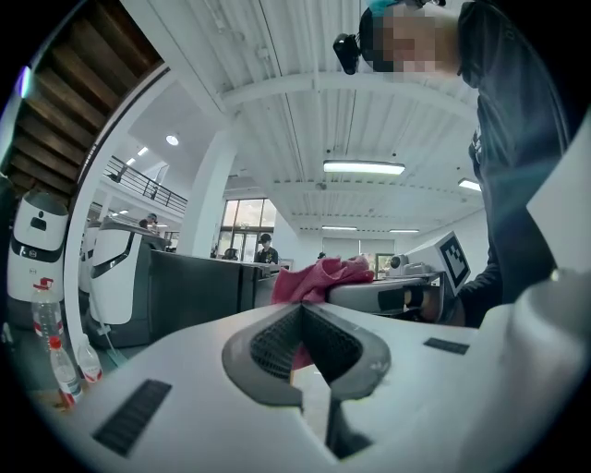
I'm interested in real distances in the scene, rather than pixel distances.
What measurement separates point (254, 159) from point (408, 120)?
214.7cm

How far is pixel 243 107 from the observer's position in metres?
1.273

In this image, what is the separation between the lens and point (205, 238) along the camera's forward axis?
3.638 ft

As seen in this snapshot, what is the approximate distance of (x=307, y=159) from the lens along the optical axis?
214.6 cm

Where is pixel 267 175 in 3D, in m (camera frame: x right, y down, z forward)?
(-0.561, -1.032, 2.448)

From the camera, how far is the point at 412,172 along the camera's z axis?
6.609 feet

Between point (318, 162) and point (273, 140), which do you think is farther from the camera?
point (318, 162)

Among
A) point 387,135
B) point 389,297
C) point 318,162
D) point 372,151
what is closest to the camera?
point 389,297

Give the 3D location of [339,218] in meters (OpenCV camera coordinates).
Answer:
(1.335, -0.424, 4.359)

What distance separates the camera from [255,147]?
72.75 inches

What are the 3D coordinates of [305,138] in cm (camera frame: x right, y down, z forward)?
(10.3, -129.8, 172.2)

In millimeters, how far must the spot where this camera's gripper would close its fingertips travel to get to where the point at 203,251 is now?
1294

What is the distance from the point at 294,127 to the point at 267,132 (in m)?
0.380

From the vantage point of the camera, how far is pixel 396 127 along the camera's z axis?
129.8 cm

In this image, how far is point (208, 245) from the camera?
3.751ft

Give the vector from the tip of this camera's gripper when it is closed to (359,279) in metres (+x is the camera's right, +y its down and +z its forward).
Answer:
(0.060, -0.001, 0.031)

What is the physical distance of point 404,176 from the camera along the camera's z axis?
2184 mm

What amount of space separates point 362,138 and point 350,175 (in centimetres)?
88.9

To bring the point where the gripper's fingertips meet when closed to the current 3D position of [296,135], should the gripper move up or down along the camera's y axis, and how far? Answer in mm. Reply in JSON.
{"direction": "up", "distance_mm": 1373}

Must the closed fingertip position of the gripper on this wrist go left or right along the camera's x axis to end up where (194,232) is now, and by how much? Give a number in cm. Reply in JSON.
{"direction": "left", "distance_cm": 87.1}

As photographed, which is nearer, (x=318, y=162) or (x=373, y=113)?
(x=373, y=113)

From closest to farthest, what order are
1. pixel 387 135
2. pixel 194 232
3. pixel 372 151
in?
pixel 194 232
pixel 387 135
pixel 372 151

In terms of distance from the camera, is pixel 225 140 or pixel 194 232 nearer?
pixel 194 232

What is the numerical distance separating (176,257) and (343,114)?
194.6cm

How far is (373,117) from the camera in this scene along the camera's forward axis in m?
1.259

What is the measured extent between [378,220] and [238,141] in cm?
427.2

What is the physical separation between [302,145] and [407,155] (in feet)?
5.454
